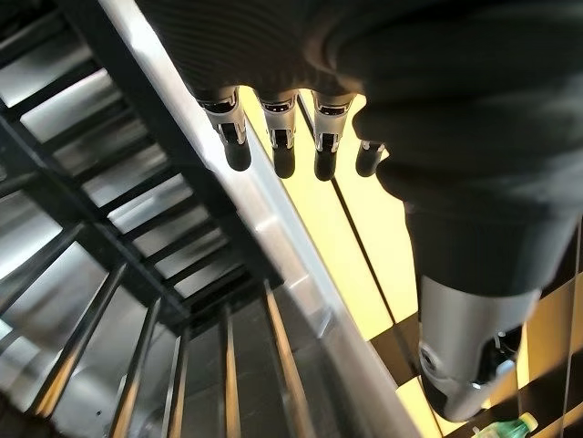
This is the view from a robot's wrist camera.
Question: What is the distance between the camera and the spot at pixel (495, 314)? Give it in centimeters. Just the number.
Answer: 6.4

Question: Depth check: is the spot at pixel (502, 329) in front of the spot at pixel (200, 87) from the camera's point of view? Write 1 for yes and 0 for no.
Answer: 1

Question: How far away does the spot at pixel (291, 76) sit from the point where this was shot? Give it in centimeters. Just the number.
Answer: 8.1

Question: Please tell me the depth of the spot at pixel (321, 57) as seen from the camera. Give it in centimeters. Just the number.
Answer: 6.3

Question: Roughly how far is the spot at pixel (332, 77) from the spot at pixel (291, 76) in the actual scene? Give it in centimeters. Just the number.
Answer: 1.2

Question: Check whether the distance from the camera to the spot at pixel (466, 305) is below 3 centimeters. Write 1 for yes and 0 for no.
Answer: 0

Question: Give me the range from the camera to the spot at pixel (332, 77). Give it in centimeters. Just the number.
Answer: 7.9

